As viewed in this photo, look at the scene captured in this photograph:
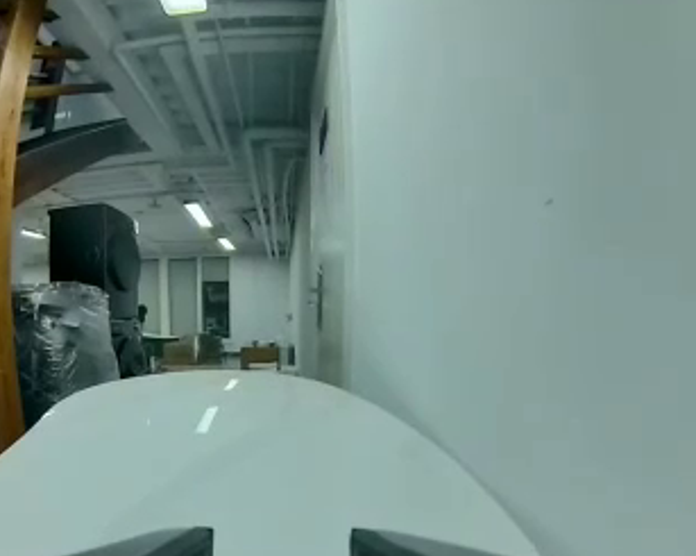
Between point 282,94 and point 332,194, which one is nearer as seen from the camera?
point 332,194

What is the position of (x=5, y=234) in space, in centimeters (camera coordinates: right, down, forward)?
(-111.7, -22.3, 83.6)

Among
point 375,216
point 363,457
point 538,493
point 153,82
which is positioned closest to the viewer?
point 538,493

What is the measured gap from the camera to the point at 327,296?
1.514 metres

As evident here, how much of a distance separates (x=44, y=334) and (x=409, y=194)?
1.499 meters

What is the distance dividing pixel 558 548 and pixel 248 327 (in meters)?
4.104

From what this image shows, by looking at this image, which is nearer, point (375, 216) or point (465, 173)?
point (465, 173)

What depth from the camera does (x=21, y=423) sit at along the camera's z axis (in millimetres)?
788

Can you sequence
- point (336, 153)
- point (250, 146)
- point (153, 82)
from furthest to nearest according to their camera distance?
point (250, 146) → point (153, 82) → point (336, 153)

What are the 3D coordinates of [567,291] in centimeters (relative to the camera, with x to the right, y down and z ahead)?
(15.6, 0.3, 23.5)

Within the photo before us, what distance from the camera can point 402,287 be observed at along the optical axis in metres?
0.571

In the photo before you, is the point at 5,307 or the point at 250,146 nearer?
the point at 5,307

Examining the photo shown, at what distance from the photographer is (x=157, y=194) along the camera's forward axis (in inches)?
126.34

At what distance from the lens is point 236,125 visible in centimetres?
267.6

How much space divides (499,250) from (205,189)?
3.522 metres

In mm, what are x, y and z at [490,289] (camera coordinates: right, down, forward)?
(137, 7, 332)

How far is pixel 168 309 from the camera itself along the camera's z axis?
3803 mm

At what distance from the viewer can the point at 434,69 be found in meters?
0.457

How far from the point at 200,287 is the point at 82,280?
2.016 m

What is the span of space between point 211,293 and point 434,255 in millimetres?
3895

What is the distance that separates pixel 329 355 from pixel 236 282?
2922 millimetres

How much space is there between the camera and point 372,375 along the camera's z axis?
700 mm

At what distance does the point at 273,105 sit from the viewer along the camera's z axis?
7.822ft
